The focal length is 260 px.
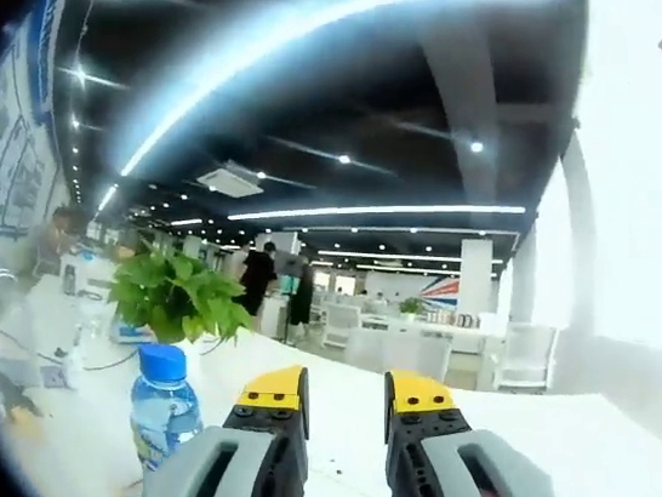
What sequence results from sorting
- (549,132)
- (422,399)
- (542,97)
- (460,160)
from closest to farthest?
1. (422,399)
2. (542,97)
3. (549,132)
4. (460,160)

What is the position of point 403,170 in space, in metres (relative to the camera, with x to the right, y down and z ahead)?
(0.970, -1.065, 3.286)

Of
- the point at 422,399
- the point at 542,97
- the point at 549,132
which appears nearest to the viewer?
the point at 422,399

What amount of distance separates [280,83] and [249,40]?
2.107 ft

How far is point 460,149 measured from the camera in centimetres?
263.9

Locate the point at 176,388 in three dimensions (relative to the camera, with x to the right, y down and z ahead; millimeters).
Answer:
(-117, 104, 145)

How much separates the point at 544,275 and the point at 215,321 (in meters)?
4.046

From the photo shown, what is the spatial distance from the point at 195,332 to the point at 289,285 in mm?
3641

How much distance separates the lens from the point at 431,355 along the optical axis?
890mm

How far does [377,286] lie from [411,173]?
234.8cm

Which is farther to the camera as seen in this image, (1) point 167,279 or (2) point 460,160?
(2) point 460,160

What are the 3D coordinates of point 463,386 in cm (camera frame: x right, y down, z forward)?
(147.3, 157.2, 232.4)

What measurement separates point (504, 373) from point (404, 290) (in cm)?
330.1

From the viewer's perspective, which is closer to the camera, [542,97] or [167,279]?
[167,279]

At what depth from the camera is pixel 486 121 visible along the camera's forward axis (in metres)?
2.106

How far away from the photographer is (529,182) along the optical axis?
2.797 m

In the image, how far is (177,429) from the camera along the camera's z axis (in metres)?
0.129

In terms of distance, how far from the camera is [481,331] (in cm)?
256.9

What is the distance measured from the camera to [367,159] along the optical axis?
321.3cm

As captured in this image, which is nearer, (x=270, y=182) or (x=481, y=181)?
(x=481, y=181)

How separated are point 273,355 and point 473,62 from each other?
2.557m

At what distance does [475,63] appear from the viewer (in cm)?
152.3

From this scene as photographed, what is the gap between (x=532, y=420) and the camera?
0.391 meters
